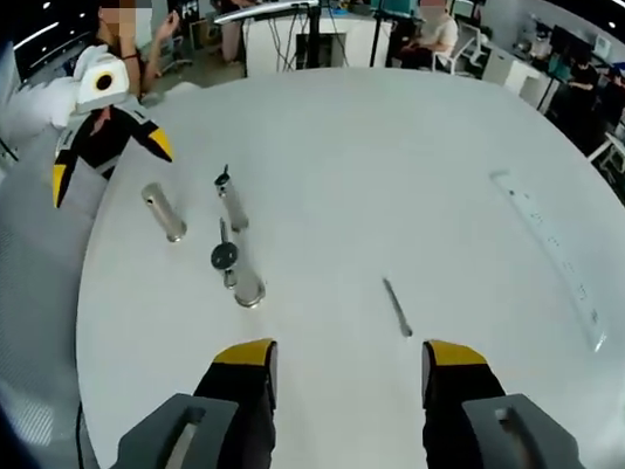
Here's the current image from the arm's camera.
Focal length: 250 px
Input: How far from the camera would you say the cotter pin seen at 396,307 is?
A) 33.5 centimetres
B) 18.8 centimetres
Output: B
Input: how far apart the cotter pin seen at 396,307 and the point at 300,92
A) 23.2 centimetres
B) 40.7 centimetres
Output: B
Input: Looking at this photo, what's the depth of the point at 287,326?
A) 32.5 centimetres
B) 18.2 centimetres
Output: B
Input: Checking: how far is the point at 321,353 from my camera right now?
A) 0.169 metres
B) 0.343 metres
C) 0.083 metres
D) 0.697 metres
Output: A
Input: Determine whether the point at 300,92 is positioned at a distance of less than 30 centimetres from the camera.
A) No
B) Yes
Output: A
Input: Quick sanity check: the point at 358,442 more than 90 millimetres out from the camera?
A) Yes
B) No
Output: A
